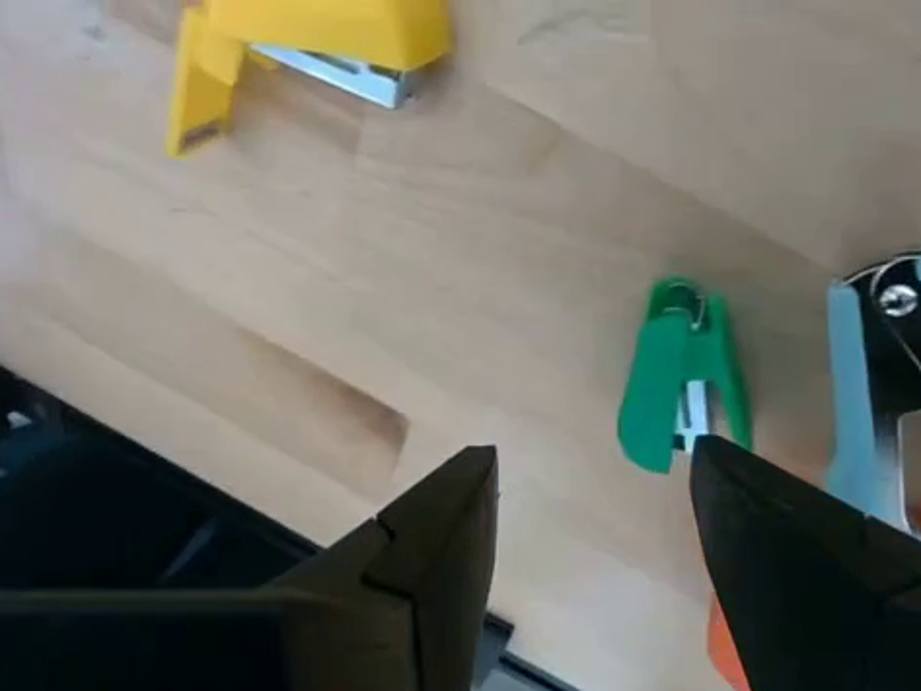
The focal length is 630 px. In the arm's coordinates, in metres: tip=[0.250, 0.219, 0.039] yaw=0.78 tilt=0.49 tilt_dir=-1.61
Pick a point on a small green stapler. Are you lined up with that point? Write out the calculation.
Small green stapler: at (680, 398)
Spot straight below the gripper: (624, 385)
Offset right in the image: about 0.011 m
Offset up in the image: about -0.001 m
Image right, in the arm's axes = (cos(yaw), sin(yaw)) = (cos(0.78), sin(0.78)) = (0.711, 0.703)
Image up, in the arm's axes = (-sin(yaw), cos(yaw)) = (-0.703, 0.711)
Move = offset right * image right + offset up * image up = 0.011 * (0.711, 0.703) + (-0.001) * (-0.703, 0.711) = (0.009, 0.007) m
Goal = tip + move = (0.250, 0.219) + (0.009, 0.007) = (0.259, 0.226) m
Length of the move = sqrt(0.009^2 + 0.007^2) = 0.011 m
Lined up (within 0.02 m)? 0.011 < 0.02, so yes
